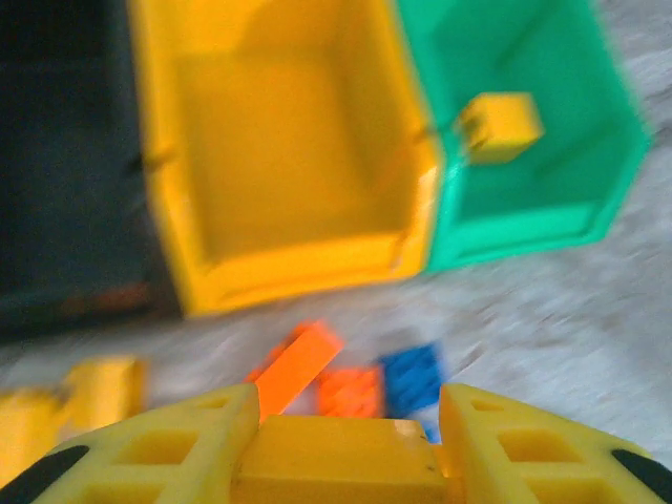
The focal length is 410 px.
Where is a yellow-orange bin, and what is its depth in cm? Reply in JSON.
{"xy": [292, 162], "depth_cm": 25.6}
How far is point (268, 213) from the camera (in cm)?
24.4
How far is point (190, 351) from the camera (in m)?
0.220
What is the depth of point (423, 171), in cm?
18.6
